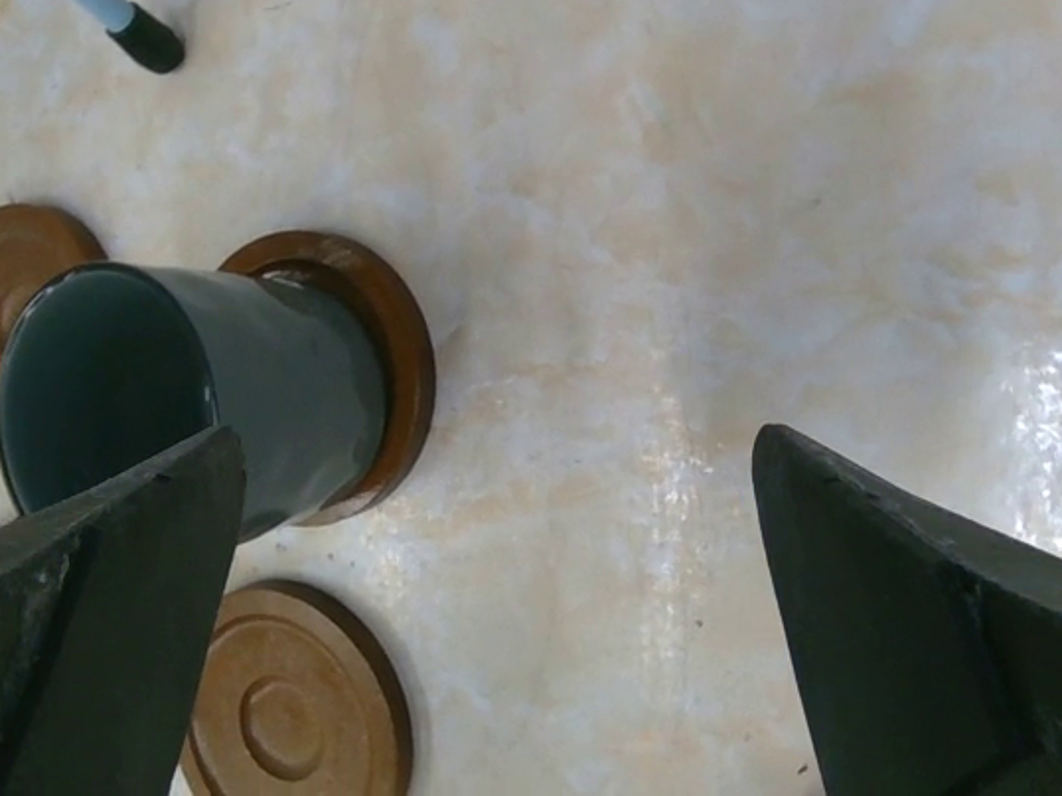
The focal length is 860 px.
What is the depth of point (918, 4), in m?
0.238
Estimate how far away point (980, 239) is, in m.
0.232
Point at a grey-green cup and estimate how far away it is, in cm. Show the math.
Location: (289, 372)
Endpoints: (0, 377), (384, 425)
Span in the image = sqrt((384 - 0)^2 + (425 - 377)^2) = 387 px
Real span ≈ 11.7 cm
Distance from the camera = focal length * real span / span in the image = 860 * 11.7 / 387 = 26.0 cm
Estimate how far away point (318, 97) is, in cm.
32.2
